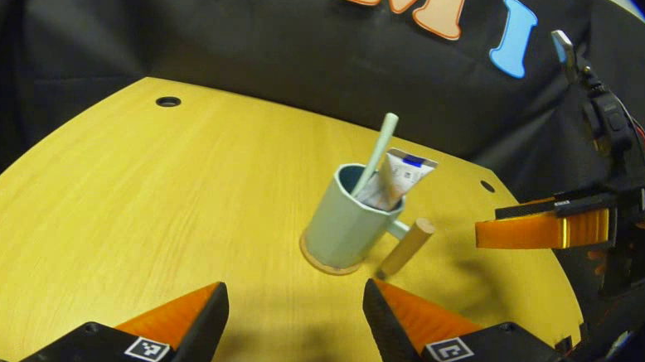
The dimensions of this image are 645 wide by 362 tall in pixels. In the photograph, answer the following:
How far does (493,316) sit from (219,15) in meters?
0.81

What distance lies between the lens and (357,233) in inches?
9.83

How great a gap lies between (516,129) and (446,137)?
0.31 meters

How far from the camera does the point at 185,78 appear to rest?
0.53 meters

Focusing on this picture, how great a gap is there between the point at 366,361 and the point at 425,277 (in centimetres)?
17.1

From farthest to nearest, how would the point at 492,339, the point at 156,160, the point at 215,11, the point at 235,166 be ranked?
1. the point at 215,11
2. the point at 235,166
3. the point at 156,160
4. the point at 492,339

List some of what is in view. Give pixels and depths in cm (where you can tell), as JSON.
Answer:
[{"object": "thin round tan coaster", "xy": [322, 267], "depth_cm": 28.4}, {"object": "straight wooden peg handle", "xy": [405, 248], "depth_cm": 25.3}, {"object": "pale mint plastic toothbrush", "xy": [384, 141]}, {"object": "yellow wood-grain desktop", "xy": [143, 204], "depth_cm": 25.7}, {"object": "pale green-grey ceramic cup", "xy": [341, 233], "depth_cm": 25.7}]

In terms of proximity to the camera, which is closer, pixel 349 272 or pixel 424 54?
pixel 349 272

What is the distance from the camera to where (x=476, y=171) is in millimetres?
776

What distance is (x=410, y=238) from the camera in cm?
24.6

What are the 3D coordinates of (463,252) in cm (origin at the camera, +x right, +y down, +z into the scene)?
(24.8, 14.1, 40.5)

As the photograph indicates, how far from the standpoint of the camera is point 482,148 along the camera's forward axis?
77.3 cm

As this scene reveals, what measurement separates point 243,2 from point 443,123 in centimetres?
62.9

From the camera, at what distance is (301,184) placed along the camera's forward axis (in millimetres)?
405

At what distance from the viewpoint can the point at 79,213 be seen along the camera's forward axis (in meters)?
0.20

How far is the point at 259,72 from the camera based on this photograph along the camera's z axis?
549mm

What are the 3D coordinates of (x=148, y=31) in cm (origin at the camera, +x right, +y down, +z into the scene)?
(-38.6, -38.7, 41.4)
